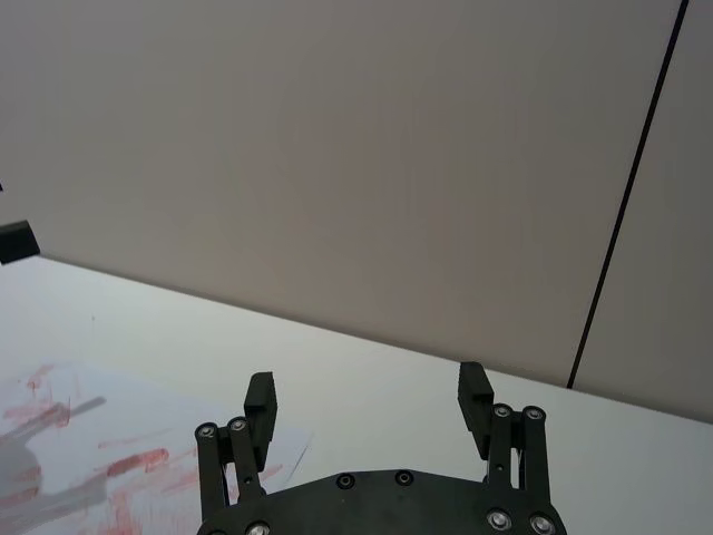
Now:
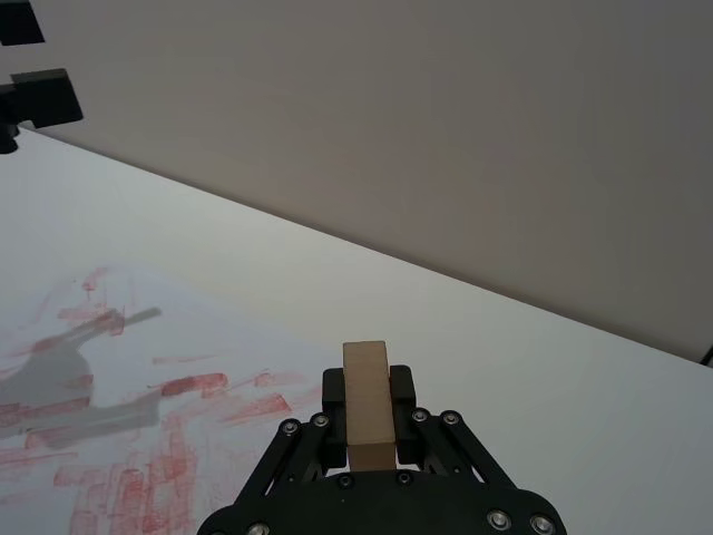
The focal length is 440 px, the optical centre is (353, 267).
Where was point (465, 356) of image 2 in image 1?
[375, 408]
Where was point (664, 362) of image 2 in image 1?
[535, 393]
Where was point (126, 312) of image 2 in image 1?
[71, 404]
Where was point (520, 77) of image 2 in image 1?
[391, 182]
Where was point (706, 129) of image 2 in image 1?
[523, 215]
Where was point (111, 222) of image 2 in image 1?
[54, 321]
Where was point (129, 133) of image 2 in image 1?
[69, 236]
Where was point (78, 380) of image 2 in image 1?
[26, 473]
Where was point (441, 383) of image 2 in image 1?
[355, 434]
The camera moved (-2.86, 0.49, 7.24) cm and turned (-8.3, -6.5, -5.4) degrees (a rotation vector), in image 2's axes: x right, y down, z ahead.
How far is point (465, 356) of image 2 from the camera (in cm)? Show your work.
Match in image 1: (375, 408)
Lens distortion: small
Corrected for the turn = (375, 408) rotated by (8.3, 6.5, 5.4) degrees = (414, 345)
Parallax in x = 414 - 465 = -51 px
Pixels from centre = 414 - 353 = 61 px
Depth = (focal length * move right - pixels from centre * move ahead) / parallax = (440 * (-2.86) - 61 * 7.24) / (-51) = (-1258.4 - 441.64) / (-51) = -1700.04 / (-51) = 33.3 cm
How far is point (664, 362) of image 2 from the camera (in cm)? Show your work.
Match in image 1: (535, 393)
Lens distortion: small
Corrected for the turn = (535, 393) rotated by (8.3, 6.5, 5.4) degrees = (579, 350)
Parallax in x = 579 - 664 = -85 px
Pixels from centre = 579 - 353 = 226 px
Depth = (focal length * move right - pixels from centre * move ahead) / parallax = (440 * (-2.86) - 226 * 7.24) / (-85) = (-1258.4 - 1636.24) / (-85) = -2894.64 / (-85) = 34.1 cm
